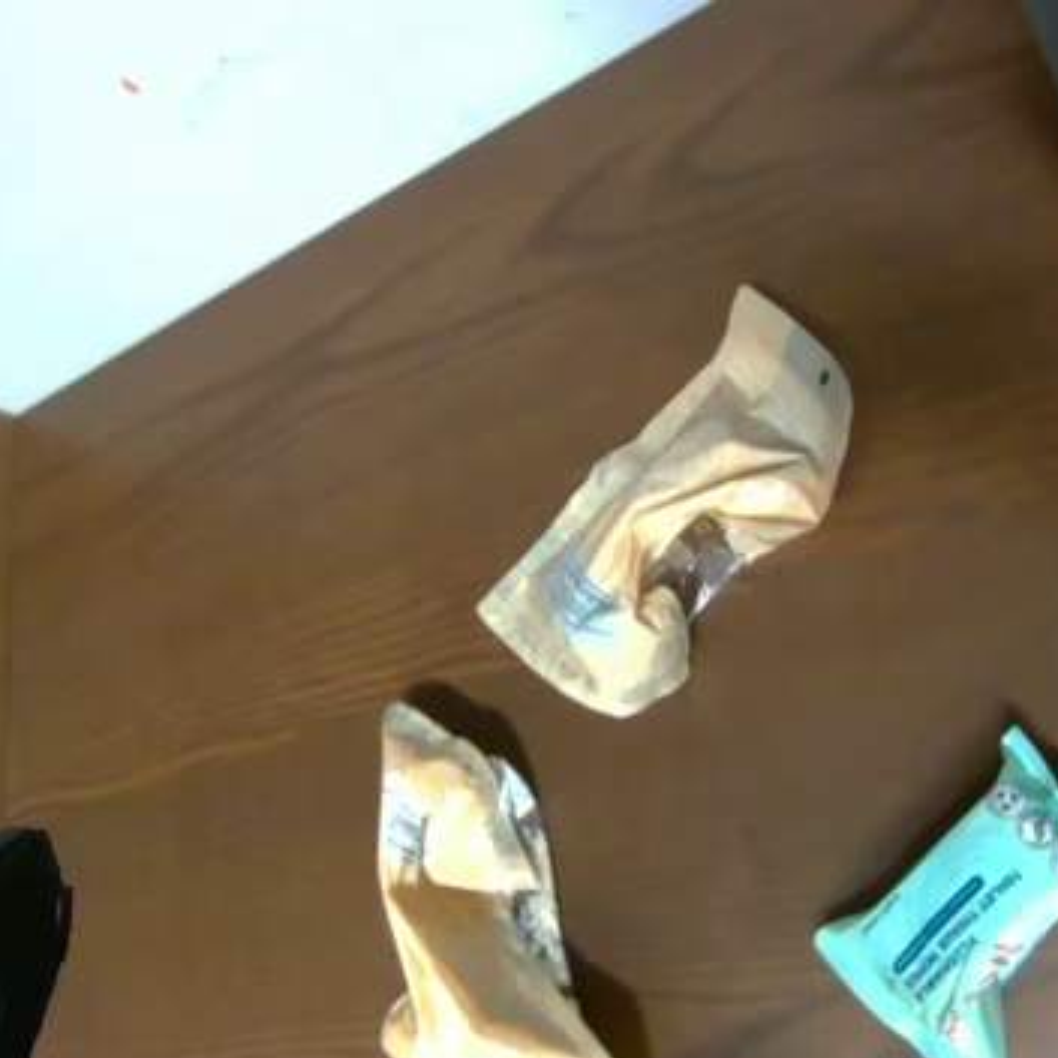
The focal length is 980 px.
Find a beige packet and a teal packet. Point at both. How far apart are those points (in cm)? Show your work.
Beige packet: at (707, 491), depth ≈ 44.2 cm
Teal packet: at (1014, 876), depth ≈ 35.2 cm
Gap across the image ≈ 17.2 cm
Depth gap = 44.2 - 35.2 = 9.0 cm
Total distance = sqrt(gap across the image^2 + depth gap^2) = sqrt(17.2^2 + 9.0^2) = 19.4 cm
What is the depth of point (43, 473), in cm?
81.0
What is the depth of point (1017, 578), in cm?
41.8
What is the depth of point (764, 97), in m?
0.543
